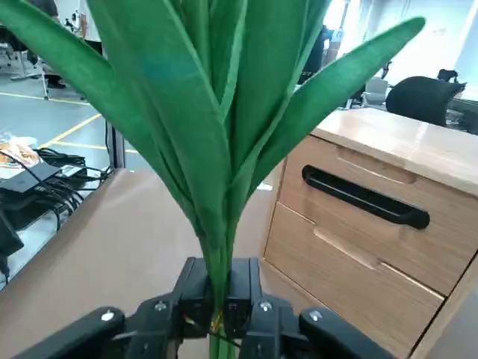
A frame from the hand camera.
Q: What would a ruler say the black handle at (397,212) is, lengthwise (mm)? Answer in a sentence.
A: In the real world, the longest dimension of the black handle at (397,212) is about 200 mm.
Q: What is the Euclidean distance between the black handle at (397,212) and the wooden drawer box at (384,303) (mm)? Answer in a sentence.
A: The segment joining the black handle at (397,212) and the wooden drawer box at (384,303) has a length of 167 mm.
Q: Which of these is closer to the viewer: the black handle at (397,212) or the wooden drawer box at (384,303)? Answer in a sentence.
A: The nearer to the camera, of the black handle at (397,212) and the wooden drawer box at (384,303), is the black handle.
